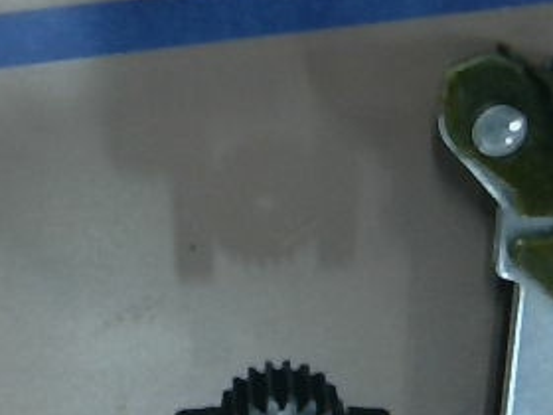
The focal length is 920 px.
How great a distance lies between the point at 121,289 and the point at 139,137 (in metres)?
0.033

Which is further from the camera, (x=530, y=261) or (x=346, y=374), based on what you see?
(x=346, y=374)

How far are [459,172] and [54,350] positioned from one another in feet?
0.294

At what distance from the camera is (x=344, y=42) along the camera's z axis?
17.0 cm

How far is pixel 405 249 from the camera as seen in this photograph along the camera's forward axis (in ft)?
0.622

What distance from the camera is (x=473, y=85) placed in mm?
159

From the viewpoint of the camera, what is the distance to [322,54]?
0.171 m

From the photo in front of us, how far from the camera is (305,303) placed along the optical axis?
192 millimetres

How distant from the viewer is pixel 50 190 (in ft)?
0.572

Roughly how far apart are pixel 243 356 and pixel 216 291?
1.7 centimetres

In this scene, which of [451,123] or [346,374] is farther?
[346,374]

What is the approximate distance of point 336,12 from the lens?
0.168 metres

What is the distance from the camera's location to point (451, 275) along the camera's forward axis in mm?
193

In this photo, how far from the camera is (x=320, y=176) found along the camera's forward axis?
0.592ft

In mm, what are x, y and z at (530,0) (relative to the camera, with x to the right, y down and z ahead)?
(47, -38, 172)

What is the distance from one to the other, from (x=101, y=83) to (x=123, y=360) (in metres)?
0.060

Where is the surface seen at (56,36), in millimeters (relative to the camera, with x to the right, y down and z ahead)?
(-40, -31, 162)

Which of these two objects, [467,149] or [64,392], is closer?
[467,149]

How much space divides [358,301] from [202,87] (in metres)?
0.057

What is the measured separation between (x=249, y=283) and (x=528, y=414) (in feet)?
0.205

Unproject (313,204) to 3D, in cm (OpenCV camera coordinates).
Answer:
(0.7, -0.1, 18.3)
